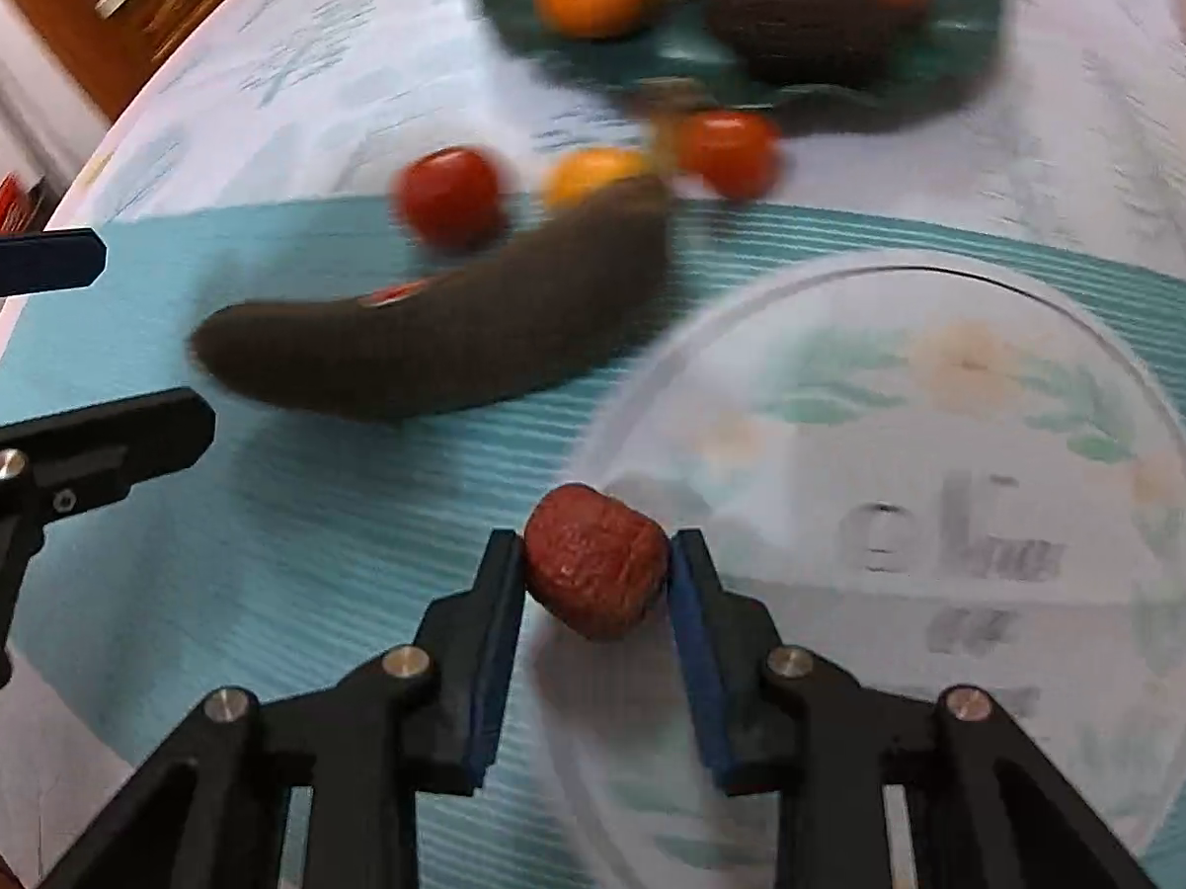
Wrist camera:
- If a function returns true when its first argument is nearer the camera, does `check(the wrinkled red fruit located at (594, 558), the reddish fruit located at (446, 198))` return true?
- Yes.
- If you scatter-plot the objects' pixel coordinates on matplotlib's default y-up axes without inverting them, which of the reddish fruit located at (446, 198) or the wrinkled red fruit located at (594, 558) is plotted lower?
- The reddish fruit.
